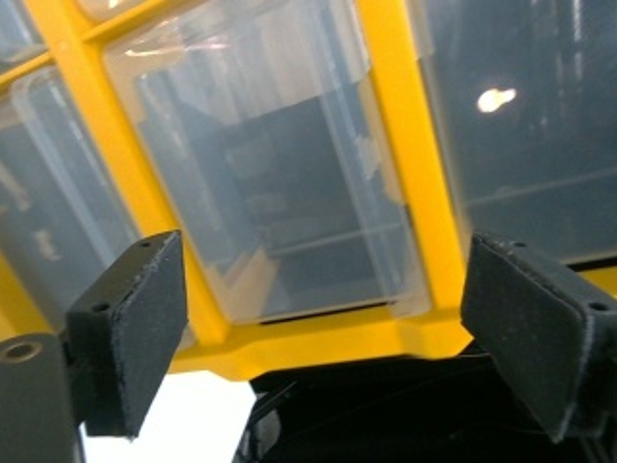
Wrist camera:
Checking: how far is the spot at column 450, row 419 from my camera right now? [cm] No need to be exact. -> 108
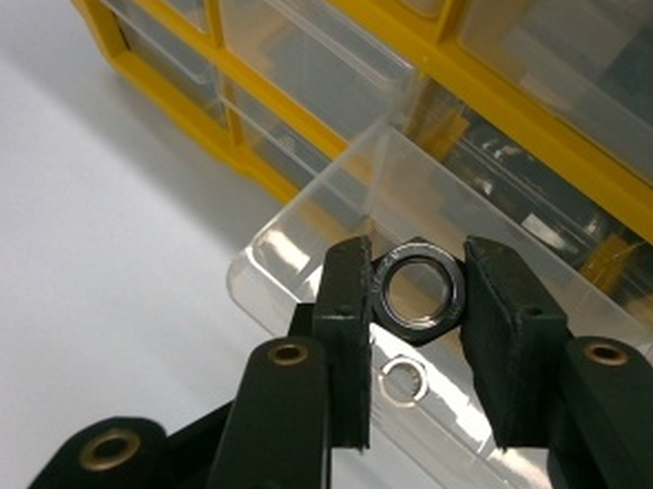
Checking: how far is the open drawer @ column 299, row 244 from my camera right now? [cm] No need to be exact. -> 16
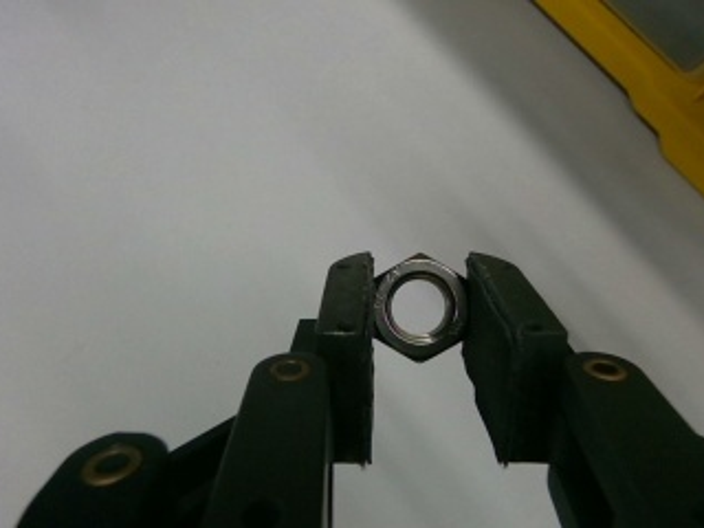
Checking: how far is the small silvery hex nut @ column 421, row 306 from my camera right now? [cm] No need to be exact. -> 19
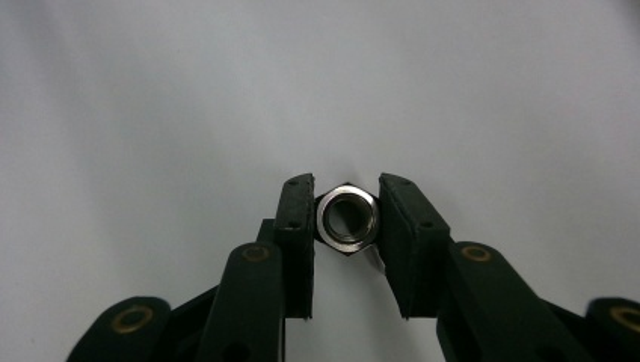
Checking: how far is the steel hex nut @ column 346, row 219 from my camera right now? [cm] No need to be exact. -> 11
